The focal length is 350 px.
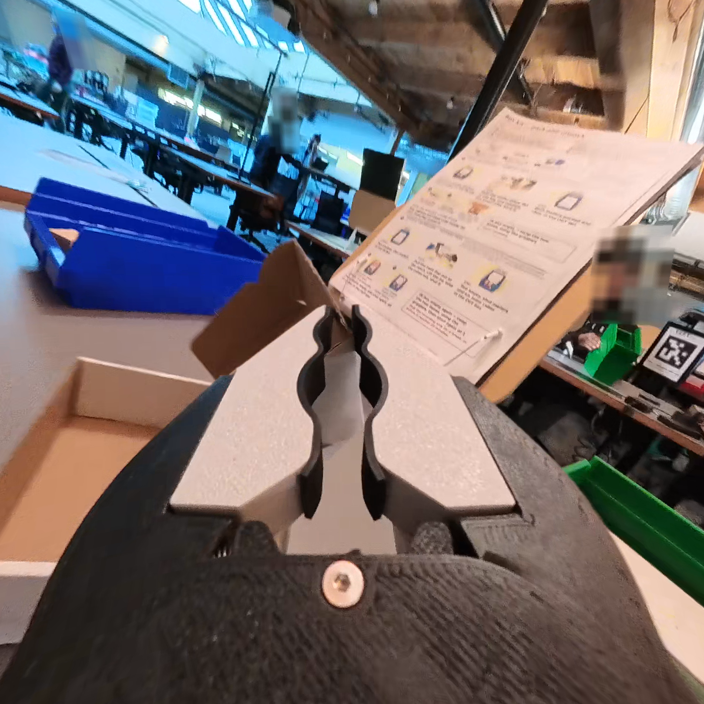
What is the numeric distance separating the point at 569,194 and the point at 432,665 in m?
0.574

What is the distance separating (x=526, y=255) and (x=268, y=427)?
1.544 ft

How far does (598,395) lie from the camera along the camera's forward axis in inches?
54.67

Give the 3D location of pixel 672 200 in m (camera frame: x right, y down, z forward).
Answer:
(4.157, -1.982, 4.617)

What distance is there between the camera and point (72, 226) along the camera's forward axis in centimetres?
50.7

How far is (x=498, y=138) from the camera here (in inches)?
23.12

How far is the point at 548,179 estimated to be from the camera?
19.75 inches

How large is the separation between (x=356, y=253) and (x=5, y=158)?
863 mm

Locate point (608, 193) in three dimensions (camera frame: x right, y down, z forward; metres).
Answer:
(0.329, -0.206, 0.454)

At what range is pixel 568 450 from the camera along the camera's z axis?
2.565 meters

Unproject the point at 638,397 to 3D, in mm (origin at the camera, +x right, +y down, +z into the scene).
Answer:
(1231, 189, 1557)

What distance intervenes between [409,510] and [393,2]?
6.259 meters

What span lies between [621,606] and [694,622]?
0.366 metres

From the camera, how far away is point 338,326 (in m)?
0.148

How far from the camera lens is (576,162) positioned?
1.647 ft

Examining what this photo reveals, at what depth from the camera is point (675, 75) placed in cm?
283.8

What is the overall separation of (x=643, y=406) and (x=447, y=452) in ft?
5.538

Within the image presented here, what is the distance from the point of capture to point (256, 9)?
438.5cm
